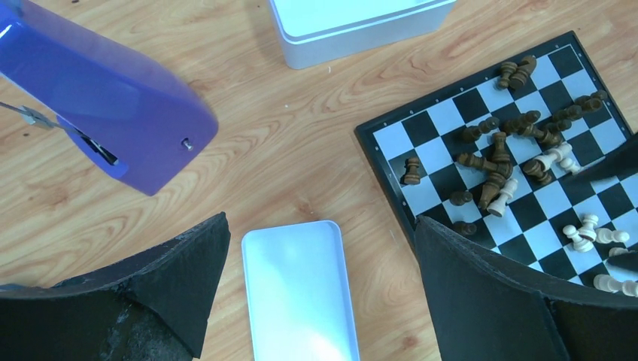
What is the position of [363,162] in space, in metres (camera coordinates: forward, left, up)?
(0.353, -0.042, 0.023)

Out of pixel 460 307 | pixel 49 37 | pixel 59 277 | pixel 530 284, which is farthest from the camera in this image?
pixel 59 277

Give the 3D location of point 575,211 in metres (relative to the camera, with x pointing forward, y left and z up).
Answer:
(0.341, -0.265, -0.030)

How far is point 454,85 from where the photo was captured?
354 millimetres

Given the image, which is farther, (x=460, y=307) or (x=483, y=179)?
(x=483, y=179)

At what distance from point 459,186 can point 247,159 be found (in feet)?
0.737

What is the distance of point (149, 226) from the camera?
332 mm

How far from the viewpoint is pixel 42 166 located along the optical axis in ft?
1.095

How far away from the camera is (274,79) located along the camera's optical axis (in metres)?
0.360

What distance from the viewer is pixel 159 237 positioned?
0.332 m

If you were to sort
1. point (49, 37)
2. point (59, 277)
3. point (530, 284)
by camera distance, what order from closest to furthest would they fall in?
1. point (530, 284)
2. point (49, 37)
3. point (59, 277)

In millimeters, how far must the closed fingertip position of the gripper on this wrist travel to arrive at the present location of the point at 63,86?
169

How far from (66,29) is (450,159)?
32.8 centimetres

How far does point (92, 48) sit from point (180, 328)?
189 mm

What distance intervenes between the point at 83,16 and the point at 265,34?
201 millimetres

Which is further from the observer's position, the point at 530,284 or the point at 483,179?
the point at 483,179

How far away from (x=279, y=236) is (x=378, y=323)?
135mm

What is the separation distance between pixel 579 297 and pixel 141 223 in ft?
1.182

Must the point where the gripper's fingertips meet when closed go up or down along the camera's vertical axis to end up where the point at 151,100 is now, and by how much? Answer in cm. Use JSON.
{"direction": "up", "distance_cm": 8.0}

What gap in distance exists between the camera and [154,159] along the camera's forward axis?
29.4 centimetres

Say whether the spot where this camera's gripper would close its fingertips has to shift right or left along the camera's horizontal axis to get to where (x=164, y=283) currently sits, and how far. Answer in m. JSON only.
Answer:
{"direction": "left", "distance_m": 0.042}

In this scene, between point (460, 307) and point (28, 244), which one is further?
point (28, 244)

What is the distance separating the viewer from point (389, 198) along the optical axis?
340 millimetres

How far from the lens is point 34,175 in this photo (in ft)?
1.090

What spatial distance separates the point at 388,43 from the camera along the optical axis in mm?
373

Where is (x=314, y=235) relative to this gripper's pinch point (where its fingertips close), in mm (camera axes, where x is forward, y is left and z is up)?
(188, 10, -36)

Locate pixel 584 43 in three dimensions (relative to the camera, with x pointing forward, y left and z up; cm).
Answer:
(38.7, -31.2, 16.9)
